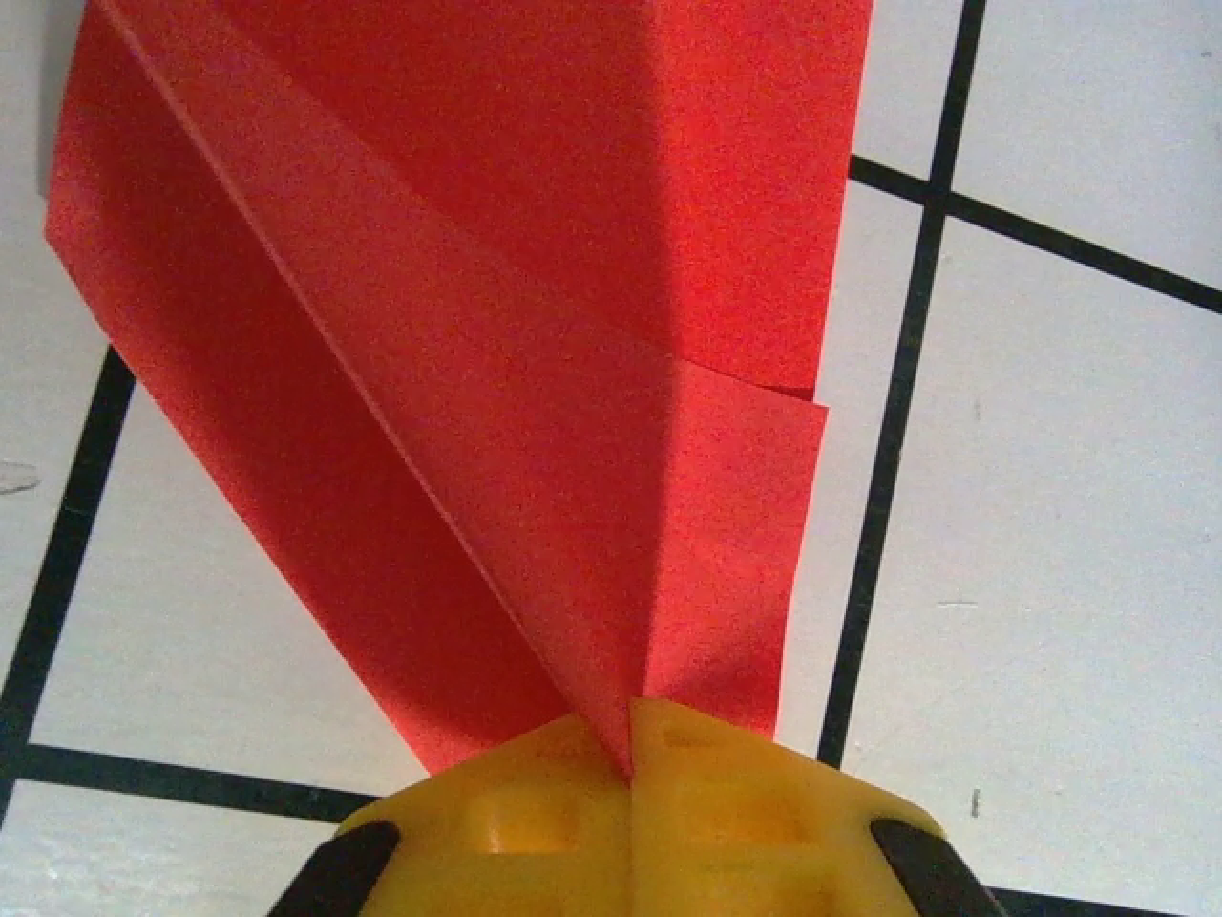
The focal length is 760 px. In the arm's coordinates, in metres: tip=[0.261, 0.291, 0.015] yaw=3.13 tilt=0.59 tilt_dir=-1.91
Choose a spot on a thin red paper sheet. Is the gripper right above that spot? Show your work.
Thin red paper sheet: at (531, 516)
Where the gripper would land: (618, 734)
Offset right in the image ≈ -0.011 m
Offset up in the image ≈ 0.029 m
Image right, in the arm's axes = (cos(yaw), sin(yaw)) = (cos(3.13), sin(3.13)) = (-1.000, 0.012)
Image up, in the arm's axes = (-sin(yaw), cos(yaw)) = (-0.012, -1.000)
Move = offset right * image right + offset up * image up = -0.011 * (-1.000, 0.012) + 0.029 * (-0.012, -1.000) = (0.011, -0.029) m
New position = tip + move = (0.261, 0.291) + (0.011, -0.029) = (0.272, 0.262) m
Length of the move = sqrt(0.011^2 + (-0.029)^2) = 0.031 m
Lined up (within 0.02 m)? 0.031 >= 0.02, so no
